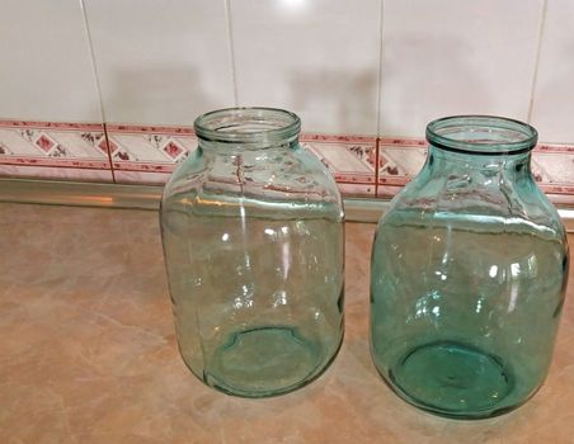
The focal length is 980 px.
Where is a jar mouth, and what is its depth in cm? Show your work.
Pixel: (481, 135)
Edge pixels: (427, 132), (537, 138)
Size in pixels = sqrt((537 - 427)**2 + (138 - 132)**2) = 110 px
Physical size ~ 8.6 cm
Depth = focal length * physical size / size in pixels = 980 * 8.6 / 110 = 76.6 cm
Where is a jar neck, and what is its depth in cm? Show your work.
Pixel: (478, 166)
Edge pixels: (426, 163), (530, 169)
Size in pixels = sqrt((530 - 426)**2 + (169 - 163)**2) = 104 px
Physical size ~ 8.0 cm
Depth = focal length * physical size / size in pixels = 980 * 8.0 / 104 = 75.4 cm
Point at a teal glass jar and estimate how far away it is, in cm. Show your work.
Pixel: (467, 273)
Edge pixels: (455, 415), (483, 118)
Size in pixels = sqrt((483 - 455)**2 + (415 - 118)**2) = 298 px
Physical size ~ 24.8 cm
Depth = focal length * physical size / size in pixels = 980 * 24.8 / 298 = 81.6 cm
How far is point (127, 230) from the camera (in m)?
1.092
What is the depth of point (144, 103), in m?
1.082
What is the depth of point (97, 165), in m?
1.142
